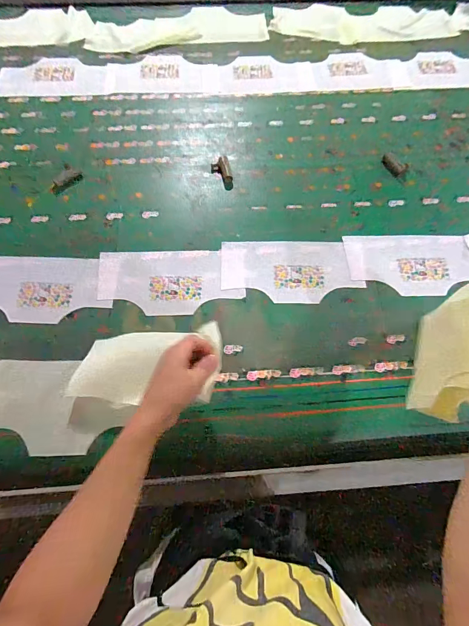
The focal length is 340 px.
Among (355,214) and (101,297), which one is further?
(355,214)

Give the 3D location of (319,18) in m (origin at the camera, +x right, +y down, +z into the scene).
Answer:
(0.233, -0.804, 0.934)

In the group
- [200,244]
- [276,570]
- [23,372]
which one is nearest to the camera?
[276,570]

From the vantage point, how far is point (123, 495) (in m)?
0.393

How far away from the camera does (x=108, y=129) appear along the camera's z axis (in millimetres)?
797

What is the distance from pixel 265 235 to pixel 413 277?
0.306 metres

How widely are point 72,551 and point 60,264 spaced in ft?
1.612

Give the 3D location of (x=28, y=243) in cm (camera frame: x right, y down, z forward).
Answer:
(-42.7, -14.5, 70.5)

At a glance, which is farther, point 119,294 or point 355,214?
point 355,214

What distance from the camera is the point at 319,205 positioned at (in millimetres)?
747

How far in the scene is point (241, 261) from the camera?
685mm

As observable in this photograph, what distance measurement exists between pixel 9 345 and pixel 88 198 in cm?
33.7

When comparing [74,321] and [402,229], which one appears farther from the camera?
[402,229]

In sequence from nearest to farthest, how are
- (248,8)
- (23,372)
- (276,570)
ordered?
(276,570) < (23,372) < (248,8)

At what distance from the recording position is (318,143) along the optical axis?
2.644 feet

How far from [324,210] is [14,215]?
655 millimetres

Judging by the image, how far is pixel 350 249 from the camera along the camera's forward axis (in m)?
0.699

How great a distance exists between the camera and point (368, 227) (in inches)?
29.23

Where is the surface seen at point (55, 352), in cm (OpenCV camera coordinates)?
(-32.7, 7.2, 62.5)

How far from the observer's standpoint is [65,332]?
0.635m

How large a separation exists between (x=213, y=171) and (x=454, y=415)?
640 mm

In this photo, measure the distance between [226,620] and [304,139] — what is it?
0.859 meters

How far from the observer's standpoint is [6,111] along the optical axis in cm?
80.0
